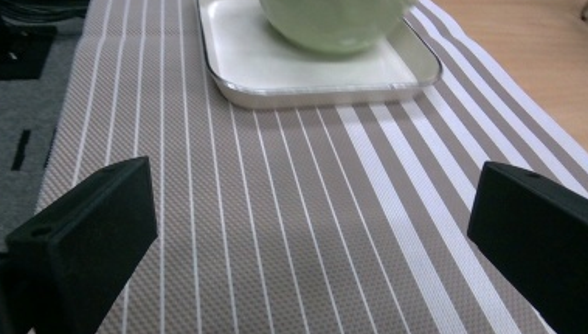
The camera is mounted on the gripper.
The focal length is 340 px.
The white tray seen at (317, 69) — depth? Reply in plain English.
In camera coordinates, the white tray seen at (317, 69) has a depth of 0.228 meters.

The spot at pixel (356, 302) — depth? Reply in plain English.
In camera coordinates, the spot at pixel (356, 302) has a depth of 0.136 meters.

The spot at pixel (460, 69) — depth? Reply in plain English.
In camera coordinates, the spot at pixel (460, 69) has a depth of 0.260 meters.

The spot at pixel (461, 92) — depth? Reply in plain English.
In camera coordinates, the spot at pixel (461, 92) has a depth of 0.240 meters.

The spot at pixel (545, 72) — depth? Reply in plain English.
In camera coordinates, the spot at pixel (545, 72) has a depth of 0.277 meters.

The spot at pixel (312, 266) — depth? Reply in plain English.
In camera coordinates, the spot at pixel (312, 266) has a depth of 0.143 meters.

